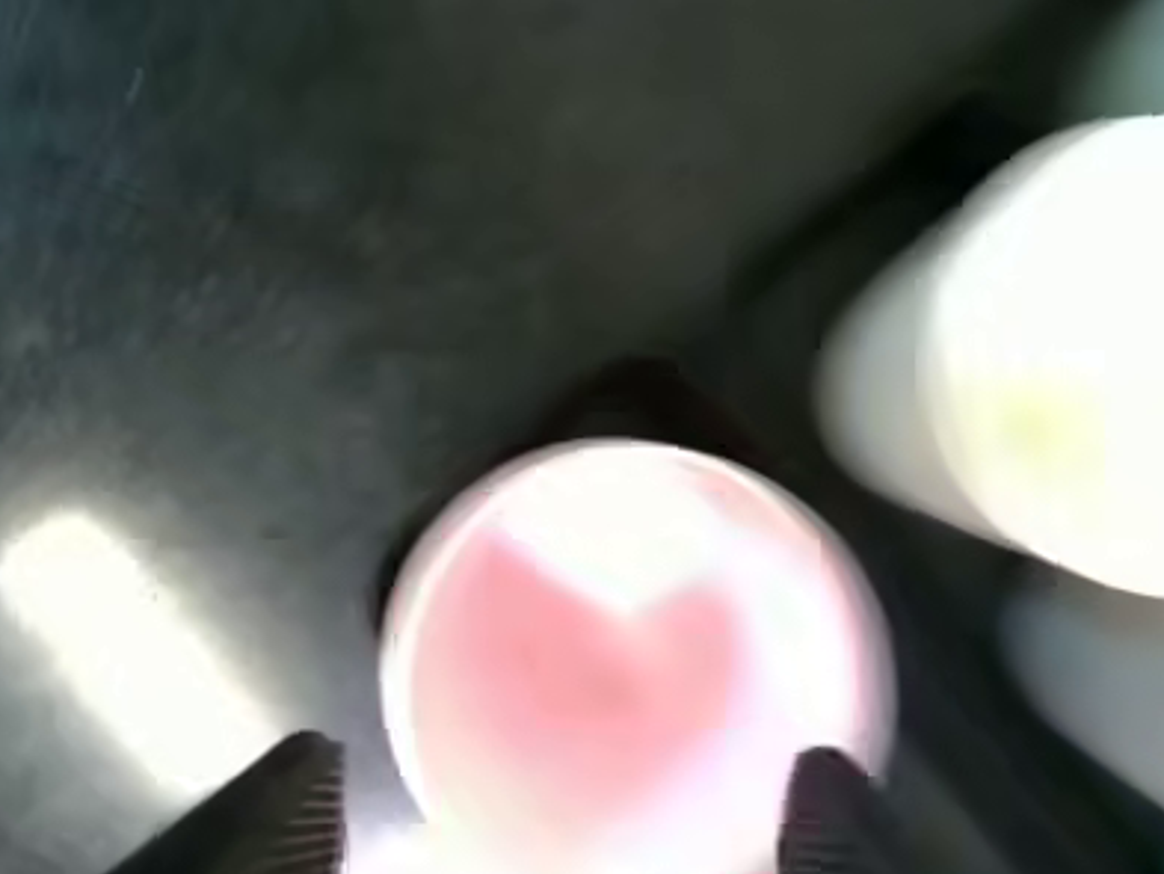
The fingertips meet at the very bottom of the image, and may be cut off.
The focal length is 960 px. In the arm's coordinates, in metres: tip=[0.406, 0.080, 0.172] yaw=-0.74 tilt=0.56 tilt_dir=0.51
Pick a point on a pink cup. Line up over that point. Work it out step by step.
Pink cup: at (632, 653)
Spot straight below the gripper: (466, 746)
Offset right in the image ≈ 0.030 m
Offset up in the image ≈ 0.015 m
Image right, in the arm's axes = (cos(yaw), sin(yaw)) = (cos(-0.74), sin(-0.74)) = (0.738, -0.674)
Image up, in the arm's axes = (-sin(yaw), cos(yaw)) = (0.674, 0.738)
Move = offset right · image right + offset up · image up = 0.030 · (0.738, -0.674) + 0.015 · (0.674, 0.738) = (0.032, -0.009) m
New position = tip + move = (0.406, 0.080) + (0.032, -0.009) = (0.438, 0.071) m
Distance to move = √(0.032² + (-0.009)²) = 0.033 m
Already lined up (within 0.02 m)? 0.033 ≥ 0.02, so no
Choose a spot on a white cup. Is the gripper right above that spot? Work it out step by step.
White cup: at (1124, 368)
Spot straight below the gripper: (466, 746)
Offset right in the image ≈ 0.100 m
Offset up in the image ≈ 0.063 m
Image right, in the arm's axes = (cos(yaw), sin(yaw)) = (cos(-0.74), sin(-0.74)) = (0.738, -0.674)
Image up, in the arm's axes = (-sin(yaw), cos(yaw)) = (0.674, 0.738)
Move = offset right · image right + offset up · image up = 0.100 · (0.738, -0.674) + 0.063 · (0.674, 0.738) = (0.116, -0.021) m
New position = tip + move = (0.406, 0.080) + (0.116, -0.021) = (0.522, 0.059) m
Distance to move = √(0.116² + (-0.021)²) = 0.118 m
Lined up (within 0.02 m)? 0.118 ≥ 0.02, so no
